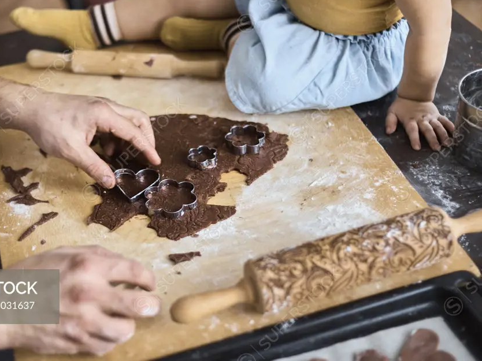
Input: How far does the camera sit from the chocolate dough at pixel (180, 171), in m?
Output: ~1.09 metres
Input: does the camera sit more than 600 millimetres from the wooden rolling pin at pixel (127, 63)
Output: yes
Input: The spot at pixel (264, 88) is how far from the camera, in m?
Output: ~1.17 metres
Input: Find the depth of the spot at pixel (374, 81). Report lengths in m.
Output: ~1.19 metres
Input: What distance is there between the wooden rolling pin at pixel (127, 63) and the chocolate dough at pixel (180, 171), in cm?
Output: ~24 centimetres
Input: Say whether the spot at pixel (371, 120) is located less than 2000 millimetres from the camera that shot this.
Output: yes
